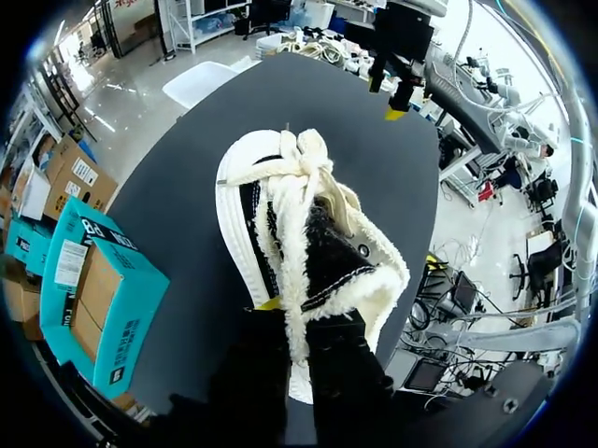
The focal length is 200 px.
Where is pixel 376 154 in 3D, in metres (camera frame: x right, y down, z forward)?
(0.186, -0.161, 0.446)

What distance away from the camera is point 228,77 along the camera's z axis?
0.737 meters

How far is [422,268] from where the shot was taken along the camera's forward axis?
37.3cm

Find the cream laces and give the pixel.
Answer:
(299, 173)

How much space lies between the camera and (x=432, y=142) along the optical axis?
0.523 m

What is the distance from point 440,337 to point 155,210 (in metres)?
1.426

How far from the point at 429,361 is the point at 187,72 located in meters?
1.986

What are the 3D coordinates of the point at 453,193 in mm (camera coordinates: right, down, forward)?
(1525, -258, 1530)

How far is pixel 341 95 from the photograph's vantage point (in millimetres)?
508

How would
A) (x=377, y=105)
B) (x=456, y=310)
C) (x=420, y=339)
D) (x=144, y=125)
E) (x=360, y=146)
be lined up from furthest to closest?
1. (x=144, y=125)
2. (x=420, y=339)
3. (x=456, y=310)
4. (x=377, y=105)
5. (x=360, y=146)

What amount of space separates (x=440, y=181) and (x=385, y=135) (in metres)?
1.404

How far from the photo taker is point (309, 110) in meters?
0.460

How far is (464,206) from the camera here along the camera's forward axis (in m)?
1.518

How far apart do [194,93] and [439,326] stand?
1.969 metres

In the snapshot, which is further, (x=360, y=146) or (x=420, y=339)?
(x=420, y=339)

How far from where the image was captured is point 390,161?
0.448 metres

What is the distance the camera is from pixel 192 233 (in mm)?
323

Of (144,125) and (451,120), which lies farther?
(451,120)
